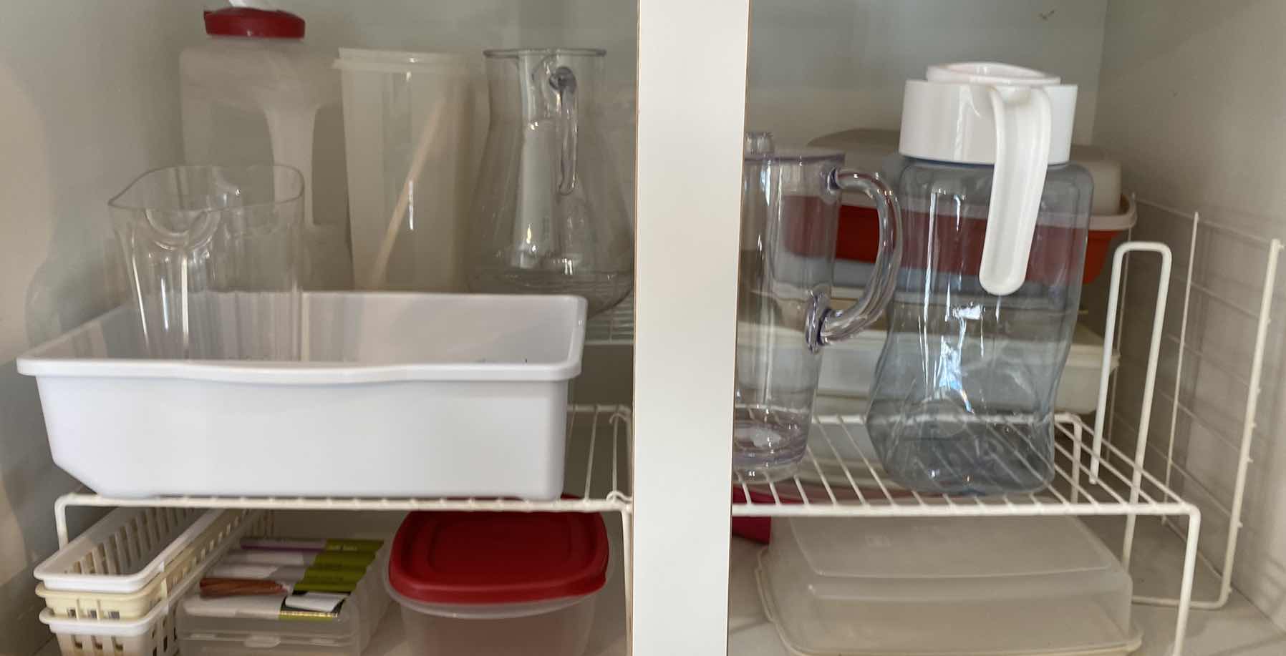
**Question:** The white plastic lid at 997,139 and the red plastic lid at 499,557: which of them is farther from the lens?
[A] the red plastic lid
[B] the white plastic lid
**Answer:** A

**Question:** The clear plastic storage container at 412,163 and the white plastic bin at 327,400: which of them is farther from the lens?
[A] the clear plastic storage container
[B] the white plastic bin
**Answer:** A

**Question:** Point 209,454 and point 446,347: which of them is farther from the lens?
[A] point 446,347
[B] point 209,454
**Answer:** A

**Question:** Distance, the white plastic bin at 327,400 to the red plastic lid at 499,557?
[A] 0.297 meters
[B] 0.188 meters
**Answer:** B

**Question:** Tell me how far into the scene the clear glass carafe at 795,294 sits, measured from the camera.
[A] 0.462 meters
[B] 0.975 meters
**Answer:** B

